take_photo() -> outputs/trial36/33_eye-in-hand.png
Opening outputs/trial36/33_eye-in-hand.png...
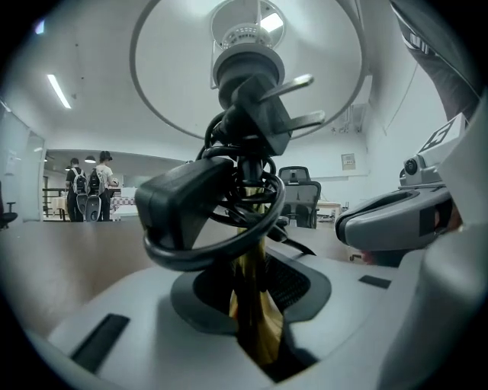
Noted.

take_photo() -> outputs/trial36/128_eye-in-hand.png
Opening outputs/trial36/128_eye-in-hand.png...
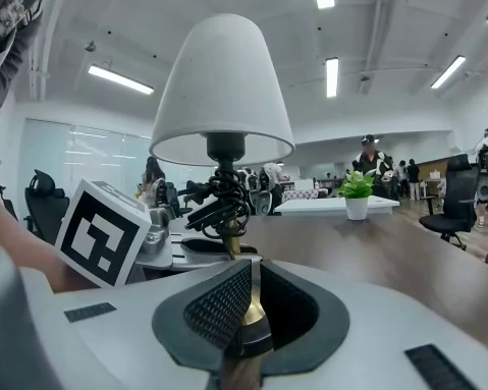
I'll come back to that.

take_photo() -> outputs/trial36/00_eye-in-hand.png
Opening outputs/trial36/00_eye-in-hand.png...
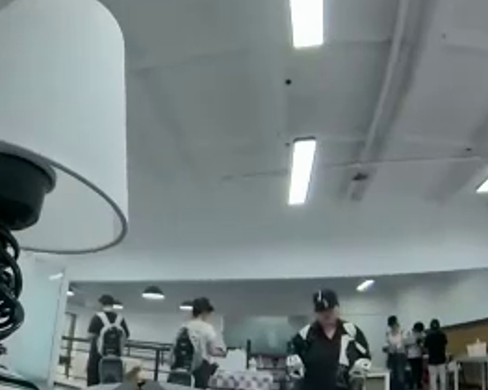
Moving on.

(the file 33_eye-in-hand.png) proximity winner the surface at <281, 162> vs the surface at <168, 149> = the surface at <168, 149>
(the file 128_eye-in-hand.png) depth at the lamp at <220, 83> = 10 centimetres
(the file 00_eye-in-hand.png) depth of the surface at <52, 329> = 365 centimetres
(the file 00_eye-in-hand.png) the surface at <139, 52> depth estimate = 248 centimetres
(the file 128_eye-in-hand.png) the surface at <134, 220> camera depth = 10 centimetres
